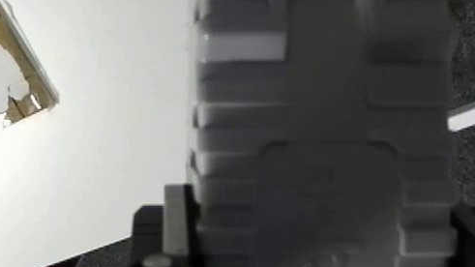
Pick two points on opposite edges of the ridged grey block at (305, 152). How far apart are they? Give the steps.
Physical size ≈ 5.5 cm
Edge pixels: (190, 152), (452, 153)
Apparent size = √((452 − 190)² + (153 − 152)²) = 262 px
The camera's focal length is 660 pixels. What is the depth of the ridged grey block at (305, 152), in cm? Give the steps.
Distance from the camera = focal length × physical size / apparent size = 660 × 5.5 / 262 = 13.9 cm
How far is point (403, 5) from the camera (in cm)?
13.8
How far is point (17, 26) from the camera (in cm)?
45.9
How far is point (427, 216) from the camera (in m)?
0.139
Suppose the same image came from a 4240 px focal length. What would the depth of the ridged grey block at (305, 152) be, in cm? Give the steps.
Distance from the camera = focal length × physical size / apparent size = 4240 × 5.5 / 262 = 89.0 cm
